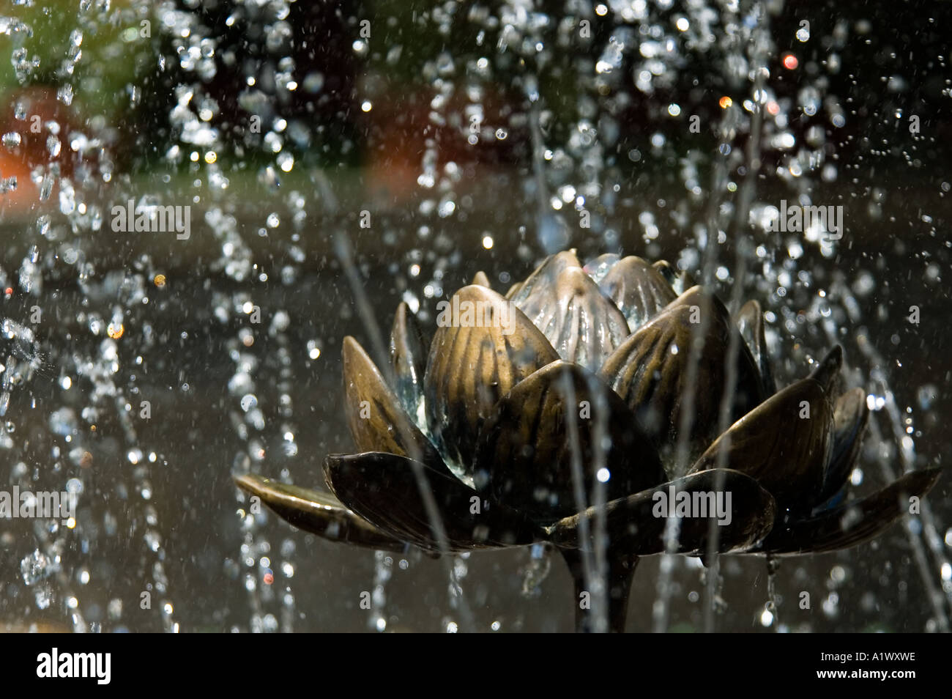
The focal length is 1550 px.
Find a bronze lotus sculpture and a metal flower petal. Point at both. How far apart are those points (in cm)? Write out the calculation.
Bronze lotus sculpture: at (593, 431), depth ≈ 86.7 cm
Metal flower petal: at (695, 530), depth ≈ 85.7 cm
Offset in the image plane ≈ 7.7 cm
Depth offset = 86.7 − 85.7 = 1.0 cm
Straight-line distance = √(offset in the image plane² + depth offset²) = √(7.7² + 1.0²) = 7.8 cm
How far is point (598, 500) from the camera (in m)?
0.862
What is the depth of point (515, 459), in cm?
87.4
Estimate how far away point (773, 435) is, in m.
0.858
